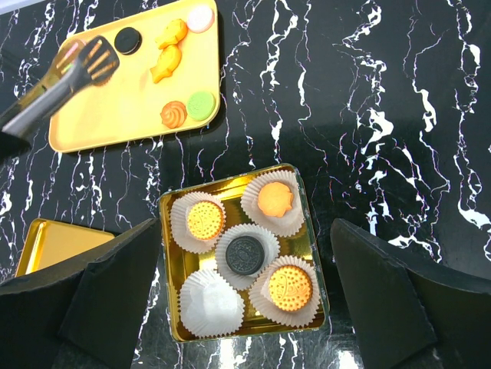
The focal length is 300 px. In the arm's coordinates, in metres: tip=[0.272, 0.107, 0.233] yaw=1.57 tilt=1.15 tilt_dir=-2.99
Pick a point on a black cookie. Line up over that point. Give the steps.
Black cookie: pixel (244, 254)
Going straight down, the gripper lands at: (305, 249)
Gap right in the picture: about -0.070 m
Gap up in the picture: about -0.005 m
Picture right, in the arm's axes = (cos(yaw), sin(yaw)) = (cos(1.57), sin(1.57)) = (0.001, 1.000)
Picture up, in the arm's axes = (-sin(yaw), cos(yaw)) = (-1.000, 0.001)
Move = gap right * picture right + gap up * picture up = -0.070 * (0.001, 1.000) + (-0.005) * (-1.000, 0.001) = (0.005, -0.070) m
Goal = tip + move = (0.272, 0.107) + (0.005, -0.070) = (0.277, 0.037) m
Distance to move = sqrt(0.005^2 + (-0.070)^2) = 0.070 m
Lined up already (within 0.02 m)? 0.070 >= 0.02, so no
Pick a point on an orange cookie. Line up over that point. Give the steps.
Orange cookie: pixel (290, 284)
Going straight down, the gripper lands at: (305, 249)
Gap right in the picture: about -0.017 m
Gap up in the picture: about -0.039 m
Picture right, in the arm's axes = (cos(yaw), sin(yaw)) = (cos(1.57), sin(1.57)) = (0.001, 1.000)
Picture up, in the arm's axes = (-sin(yaw), cos(yaw)) = (-1.000, 0.001)
Move = gap right * picture right + gap up * picture up = -0.017 * (0.001, 1.000) + (-0.039) * (-1.000, 0.001) = (0.039, -0.017) m
Goal = tip + move = (0.272, 0.107) + (0.039, -0.017) = (0.311, 0.090) m
Distance to move = sqrt(0.039^2 + (-0.017)^2) = 0.043 m
Lined up already (within 0.02 m)? 0.043 >= 0.02, so no
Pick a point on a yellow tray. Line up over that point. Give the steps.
Yellow tray: pixel (116, 111)
Going straight down, the gripper lands at: (305, 249)
Gap right in the picture: about -0.285 m
Gap up in the picture: about 0.220 m
Picture right, in the arm's axes = (cos(yaw), sin(yaw)) = (cos(1.57), sin(1.57)) = (0.001, 1.000)
Picture up, in the arm's axes = (-sin(yaw), cos(yaw)) = (-1.000, 0.001)
Move = gap right * picture right + gap up * picture up = -0.285 * (0.001, 1.000) + 0.220 * (-1.000, 0.001) = (-0.220, -0.285) m
Goal = tip + move = (0.272, 0.107) + (-0.220, -0.285) = (0.052, -0.178) m
Distance to move = sqrt((-0.220)^2 + (-0.285)^2) = 0.360 m
Lined up already (within 0.02 m)? 0.360 >= 0.02, so no
